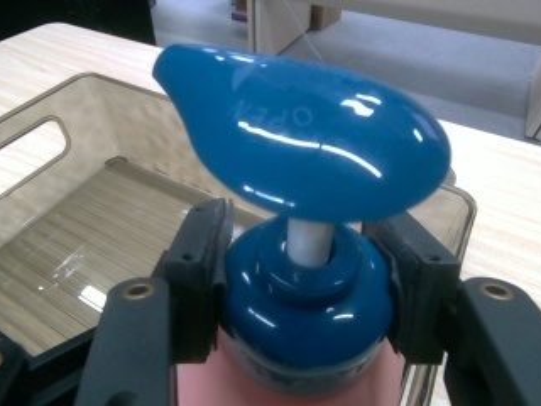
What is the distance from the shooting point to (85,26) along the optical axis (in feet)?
3.97

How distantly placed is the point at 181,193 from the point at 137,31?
130.7 centimetres

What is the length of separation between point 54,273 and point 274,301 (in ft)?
0.69

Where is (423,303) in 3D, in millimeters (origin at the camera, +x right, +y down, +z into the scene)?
(30, 20, 73)

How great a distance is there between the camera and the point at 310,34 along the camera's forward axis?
80.72 inches

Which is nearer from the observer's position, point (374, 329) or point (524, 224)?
point (374, 329)

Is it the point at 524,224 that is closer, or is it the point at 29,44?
the point at 524,224

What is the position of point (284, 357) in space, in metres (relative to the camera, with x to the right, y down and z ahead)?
(0.003, 0.029, 0.068)

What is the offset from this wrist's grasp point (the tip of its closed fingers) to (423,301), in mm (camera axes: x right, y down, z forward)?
(24, 13, -40)

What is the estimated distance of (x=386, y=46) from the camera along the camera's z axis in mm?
1975

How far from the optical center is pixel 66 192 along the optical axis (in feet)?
0.90

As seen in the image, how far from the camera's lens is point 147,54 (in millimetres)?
448

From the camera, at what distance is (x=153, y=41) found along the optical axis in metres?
1.41

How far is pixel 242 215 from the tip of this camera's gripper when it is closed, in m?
0.15

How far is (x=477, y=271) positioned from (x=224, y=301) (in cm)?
21.7

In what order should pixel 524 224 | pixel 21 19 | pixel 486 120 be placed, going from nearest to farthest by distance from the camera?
pixel 524 224 → pixel 21 19 → pixel 486 120

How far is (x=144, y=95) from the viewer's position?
0.24m

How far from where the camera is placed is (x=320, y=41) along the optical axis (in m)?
1.99

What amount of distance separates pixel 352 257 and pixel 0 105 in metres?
0.43

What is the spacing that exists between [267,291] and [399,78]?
1.87m

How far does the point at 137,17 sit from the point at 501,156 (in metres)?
1.36

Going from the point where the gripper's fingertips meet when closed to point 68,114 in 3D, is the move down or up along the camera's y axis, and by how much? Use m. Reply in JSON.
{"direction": "up", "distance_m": 0.069}

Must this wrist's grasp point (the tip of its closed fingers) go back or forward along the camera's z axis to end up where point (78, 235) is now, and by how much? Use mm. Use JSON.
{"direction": "forward", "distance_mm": 137}

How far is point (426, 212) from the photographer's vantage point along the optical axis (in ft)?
0.63

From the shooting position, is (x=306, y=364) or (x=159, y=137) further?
(x=159, y=137)

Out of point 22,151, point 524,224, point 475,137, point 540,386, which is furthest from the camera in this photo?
point 475,137

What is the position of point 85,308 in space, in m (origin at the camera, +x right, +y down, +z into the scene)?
(-0.110, 0.063, 0.214)
